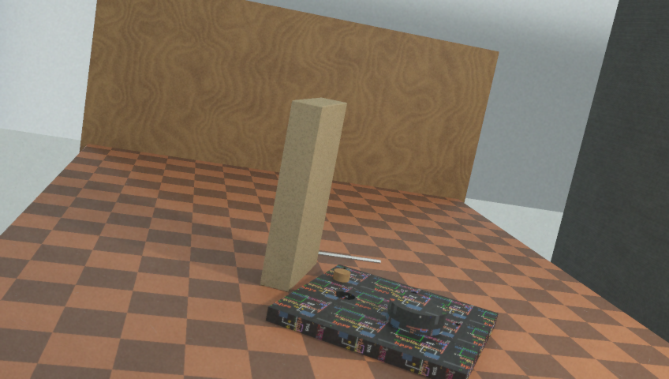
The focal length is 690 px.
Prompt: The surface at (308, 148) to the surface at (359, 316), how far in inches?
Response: 6in

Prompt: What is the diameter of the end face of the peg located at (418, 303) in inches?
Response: 2in

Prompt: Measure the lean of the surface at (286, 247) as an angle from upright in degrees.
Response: 0 deg

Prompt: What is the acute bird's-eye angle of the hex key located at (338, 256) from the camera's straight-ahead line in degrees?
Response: 80 deg

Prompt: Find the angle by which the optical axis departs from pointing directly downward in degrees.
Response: 79 deg

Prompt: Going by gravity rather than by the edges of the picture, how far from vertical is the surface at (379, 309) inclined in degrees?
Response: 90 deg

